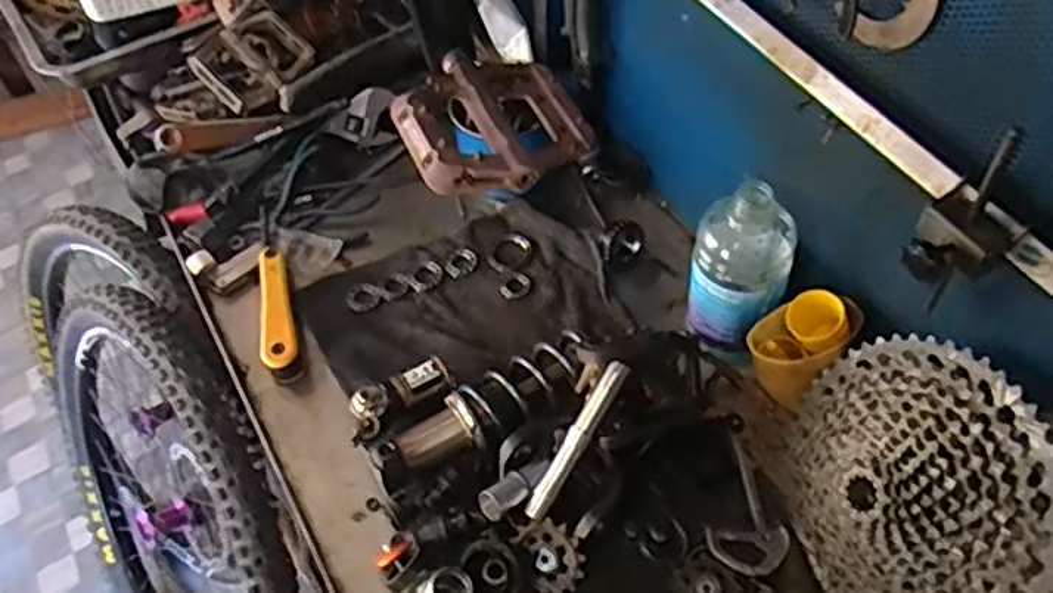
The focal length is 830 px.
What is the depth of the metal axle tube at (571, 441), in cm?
60.1
